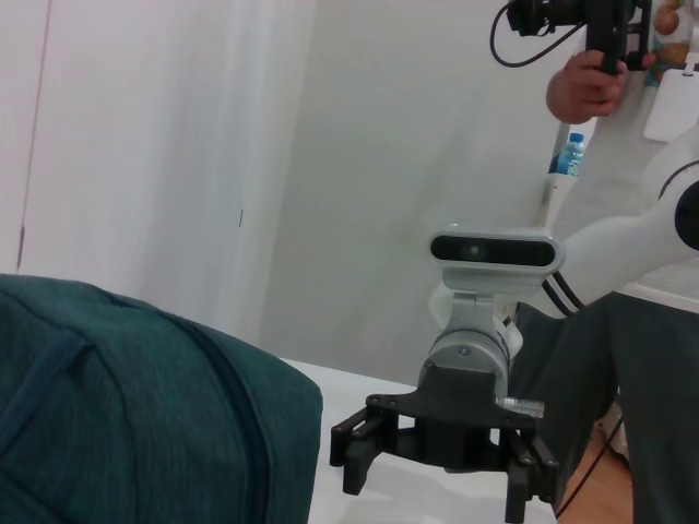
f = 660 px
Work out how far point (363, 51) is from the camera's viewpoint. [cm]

~173.8 centimeters.

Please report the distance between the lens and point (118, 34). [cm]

~78.6 centimeters.

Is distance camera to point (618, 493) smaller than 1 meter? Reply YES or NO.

NO.

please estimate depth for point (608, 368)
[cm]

~115.3 centimeters.

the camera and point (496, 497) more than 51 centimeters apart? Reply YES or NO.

YES.

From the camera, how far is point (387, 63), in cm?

~174.4 centimeters.

